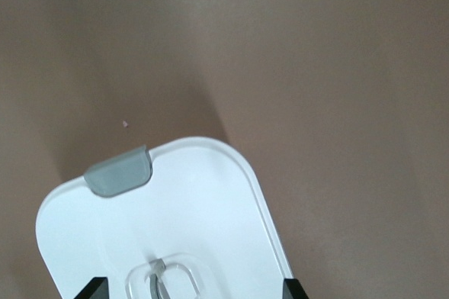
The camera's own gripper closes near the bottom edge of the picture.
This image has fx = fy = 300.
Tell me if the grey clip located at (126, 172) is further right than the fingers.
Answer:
no
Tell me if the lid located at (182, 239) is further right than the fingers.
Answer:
no
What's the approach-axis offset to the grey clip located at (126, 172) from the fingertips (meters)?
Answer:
Roughly 0.11 meters.
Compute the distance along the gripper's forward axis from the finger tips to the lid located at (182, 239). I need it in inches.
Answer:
Roughly 5 inches.
